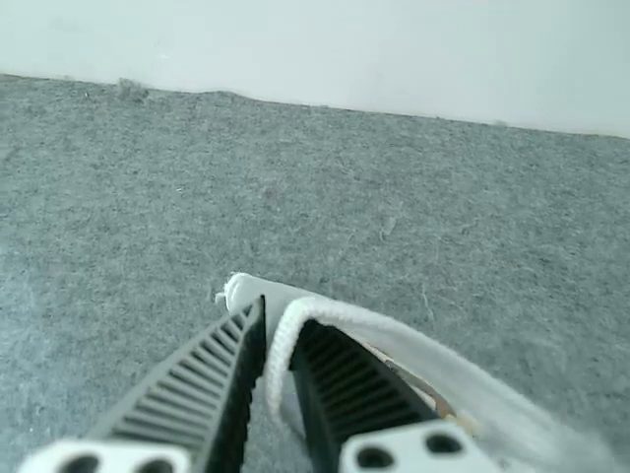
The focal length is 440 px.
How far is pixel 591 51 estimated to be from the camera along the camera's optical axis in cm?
37.6

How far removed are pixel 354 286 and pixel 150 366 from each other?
0.469ft

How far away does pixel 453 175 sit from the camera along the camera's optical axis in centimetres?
37.5

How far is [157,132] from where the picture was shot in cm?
38.8

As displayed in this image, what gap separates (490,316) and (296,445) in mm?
155

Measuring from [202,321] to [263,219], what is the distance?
0.300ft

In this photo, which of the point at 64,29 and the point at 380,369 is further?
the point at 64,29

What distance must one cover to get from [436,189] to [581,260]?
11.9 centimetres

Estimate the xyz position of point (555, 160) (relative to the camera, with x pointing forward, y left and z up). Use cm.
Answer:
(39.0, -21.2, 7.3)

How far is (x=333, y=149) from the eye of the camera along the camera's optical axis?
15.17 inches

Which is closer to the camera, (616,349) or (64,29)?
(616,349)

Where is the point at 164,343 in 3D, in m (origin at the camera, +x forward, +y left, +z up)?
(0.284, 0.095, -0.064)

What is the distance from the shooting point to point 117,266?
1.026 ft

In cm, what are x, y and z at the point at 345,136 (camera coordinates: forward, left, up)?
(39.4, -2.8, 9.5)

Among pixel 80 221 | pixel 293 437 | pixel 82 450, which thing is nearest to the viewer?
pixel 82 450

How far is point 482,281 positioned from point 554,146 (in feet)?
0.554

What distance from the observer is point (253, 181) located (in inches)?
14.21

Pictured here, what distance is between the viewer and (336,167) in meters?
0.374

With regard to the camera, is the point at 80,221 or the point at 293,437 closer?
the point at 293,437

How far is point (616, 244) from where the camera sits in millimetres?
344

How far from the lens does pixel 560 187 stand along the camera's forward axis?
14.70 inches

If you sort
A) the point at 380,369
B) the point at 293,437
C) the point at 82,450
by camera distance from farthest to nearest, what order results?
the point at 293,437
the point at 380,369
the point at 82,450

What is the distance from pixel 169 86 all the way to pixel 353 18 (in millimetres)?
181
